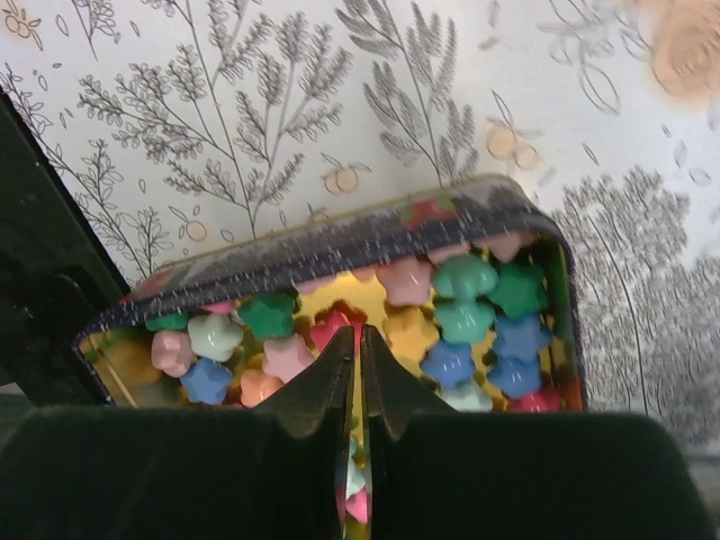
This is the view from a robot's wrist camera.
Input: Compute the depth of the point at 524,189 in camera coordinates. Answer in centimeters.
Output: Depth: 17 cm.
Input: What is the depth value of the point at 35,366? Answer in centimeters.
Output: I'd estimate 23 cm.
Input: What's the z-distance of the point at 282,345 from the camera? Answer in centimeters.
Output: Depth: 19 cm.
